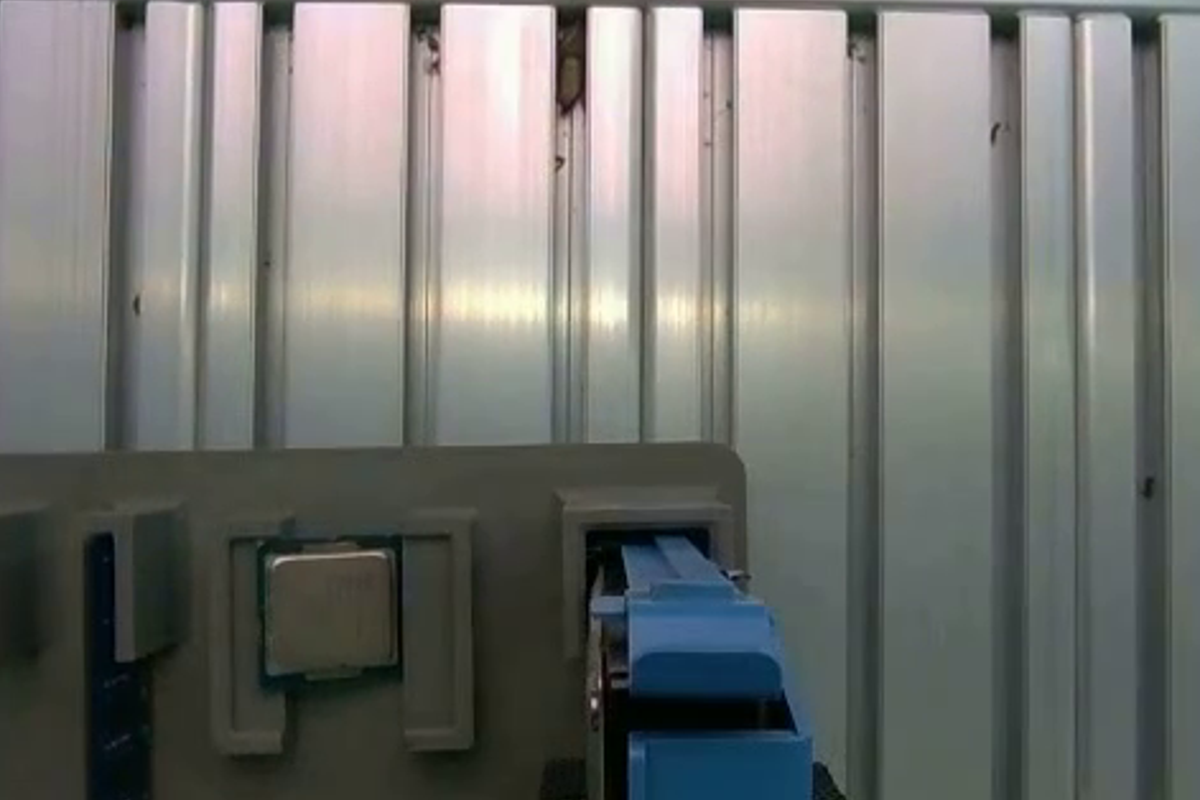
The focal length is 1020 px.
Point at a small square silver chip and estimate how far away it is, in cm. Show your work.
Location: (329, 594)
Opposite edges: (331, 543), (331, 676)
Size in the image = 676 - 543 = 133 px
Actual size: about 3.3 cm
Distance = focal length * actual size / size in the image = 1020 * 3.3 / 133 = 25.3 cm
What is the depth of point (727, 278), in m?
0.276
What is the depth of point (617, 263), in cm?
27.5
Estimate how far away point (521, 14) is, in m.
0.276
